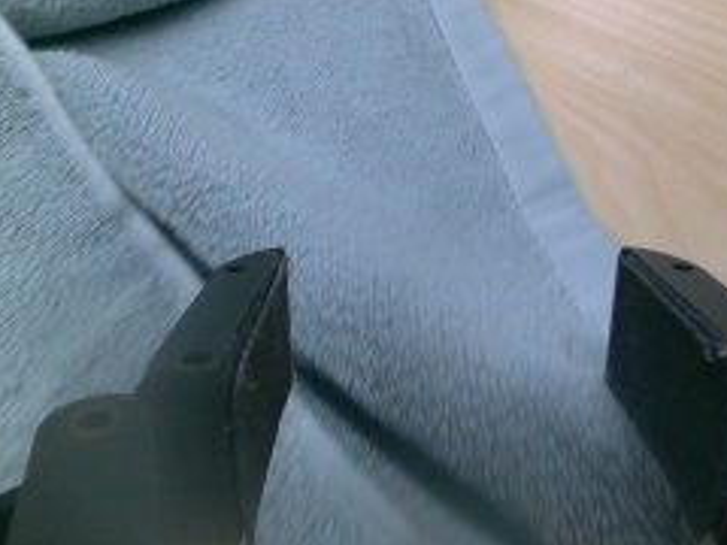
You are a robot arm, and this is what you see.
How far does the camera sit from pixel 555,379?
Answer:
It's roughly 4.8 inches from the lens.
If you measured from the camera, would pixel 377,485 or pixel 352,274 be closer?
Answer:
Going with pixel 377,485.
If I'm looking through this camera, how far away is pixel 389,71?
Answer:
I'd estimate 7.9 inches.
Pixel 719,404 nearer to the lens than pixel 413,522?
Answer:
Yes.
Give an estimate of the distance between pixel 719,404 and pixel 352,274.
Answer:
Estimated: 3.8 inches.
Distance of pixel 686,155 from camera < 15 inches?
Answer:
Yes.
